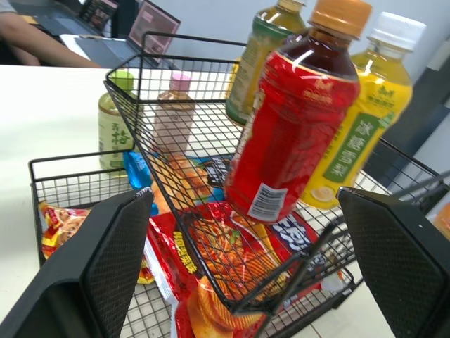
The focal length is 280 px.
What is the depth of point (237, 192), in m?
0.204
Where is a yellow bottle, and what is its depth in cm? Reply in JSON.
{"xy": [383, 98], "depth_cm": 18.1}
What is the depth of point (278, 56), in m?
0.160
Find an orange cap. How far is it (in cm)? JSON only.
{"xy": [346, 17], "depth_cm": 14.3}
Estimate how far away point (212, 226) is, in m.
0.289
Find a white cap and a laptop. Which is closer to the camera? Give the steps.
White cap: pixel (394, 29), depth ≈ 17.3 cm
Laptop: pixel (107, 52), depth ≈ 112.6 cm
Comparison: 17.3 < 112.6
Answer: white cap
